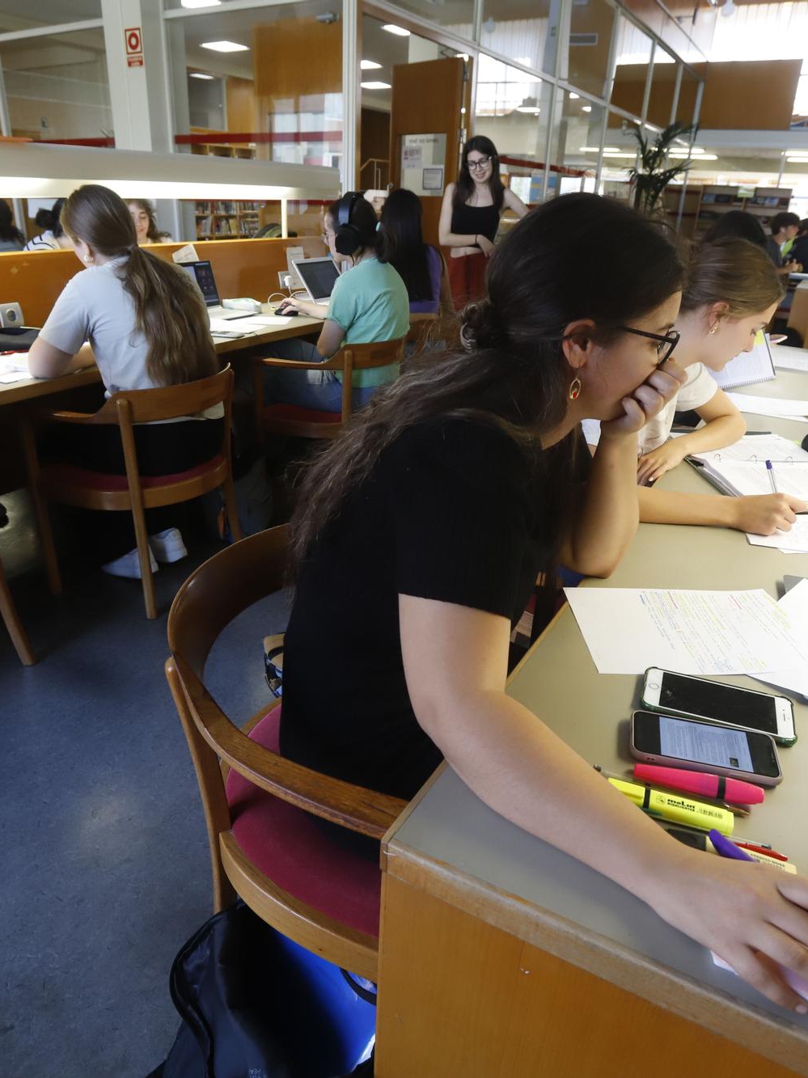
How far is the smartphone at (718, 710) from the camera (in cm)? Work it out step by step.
Opposite edges: (642, 684), (794, 724)
Actual span across the view: about 17.4 cm
Span in the image = sqrt((794 - 642)^2 + (724 - 684)^2) = 157 px
Focal length: about 740 px
Depth = focal length * actual span / span in the image = 740 * 17.4 / 157 = 82.0 cm
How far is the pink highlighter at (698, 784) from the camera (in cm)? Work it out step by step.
Opposite edges: (633, 766), (764, 799)
Actual span across the view: about 12.8 cm
Span in the image = sqrt((764 - 633)^2 + (799 - 766)^2) = 135 px
Depth = focal length * actual span / span in the image = 740 * 12.8 / 135 = 70.2 cm
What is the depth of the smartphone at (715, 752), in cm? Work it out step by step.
Opposite edges: (629, 732), (779, 762)
Actual span across the view: about 15.5 cm
Span in the image = sqrt((779 - 629)^2 + (762 - 732)^2) = 153 px
Depth = focal length * actual span / span in the image = 740 * 15.5 / 153 = 75.0 cm
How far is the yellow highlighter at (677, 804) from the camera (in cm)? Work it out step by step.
Opposite edges: (608, 781), (734, 817)
Actual span across the view: about 11.9 cm
Span in the image = sqrt((734 - 608)^2 + (817 - 781)^2) = 131 px
Depth = focal length * actual span / span in the image = 740 * 11.9 / 131 = 67.2 cm
